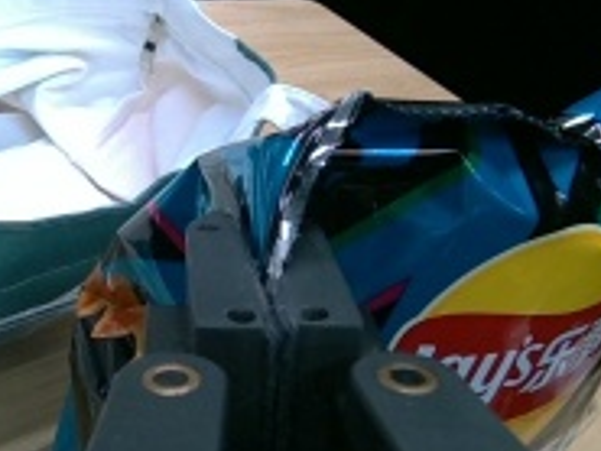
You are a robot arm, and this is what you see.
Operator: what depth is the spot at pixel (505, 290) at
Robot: About 13.1 centimeters from the camera.
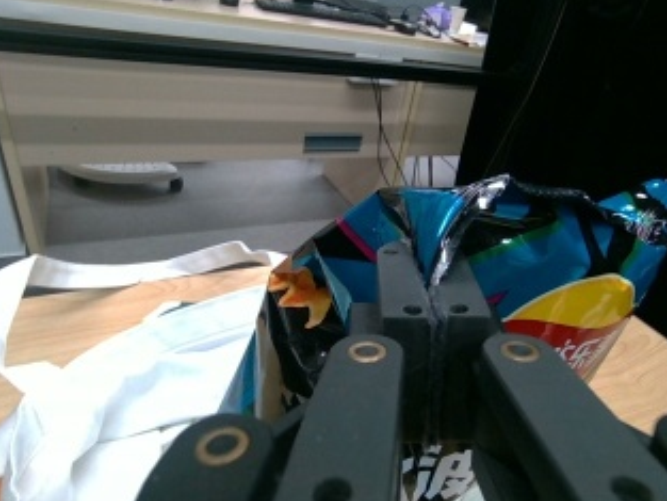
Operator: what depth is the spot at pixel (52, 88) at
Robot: About 116.6 centimeters from the camera.
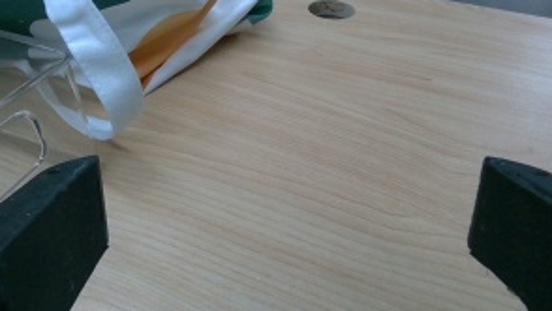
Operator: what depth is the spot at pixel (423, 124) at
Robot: About 29.4 centimeters from the camera.
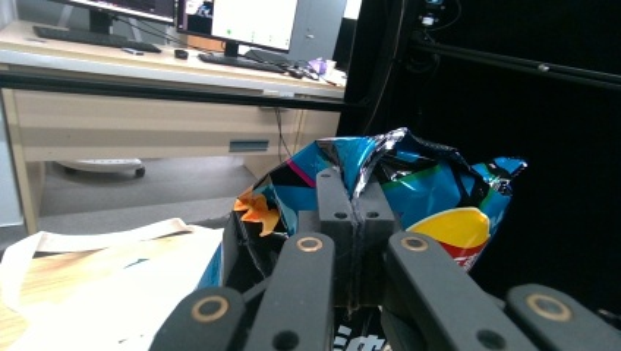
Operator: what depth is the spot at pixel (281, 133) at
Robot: About 167.3 centimeters from the camera.
